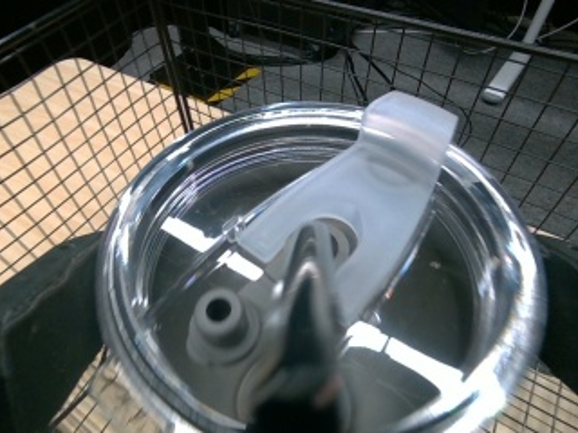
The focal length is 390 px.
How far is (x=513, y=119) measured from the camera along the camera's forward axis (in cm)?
128.3

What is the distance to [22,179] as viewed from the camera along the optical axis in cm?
35.7

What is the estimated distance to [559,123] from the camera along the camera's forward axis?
1.272m

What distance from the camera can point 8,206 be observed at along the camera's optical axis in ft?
1.069

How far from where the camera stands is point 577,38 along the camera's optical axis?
5.108 feet

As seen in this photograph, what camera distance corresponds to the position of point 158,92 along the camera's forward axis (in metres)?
0.422

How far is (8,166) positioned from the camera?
351mm

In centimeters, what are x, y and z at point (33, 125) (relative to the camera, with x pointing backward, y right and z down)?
(-39.3, -26.3, -9.4)

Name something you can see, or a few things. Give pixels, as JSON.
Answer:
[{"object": "clear plastic lid", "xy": [318, 262]}]

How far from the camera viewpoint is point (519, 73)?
1.401 metres
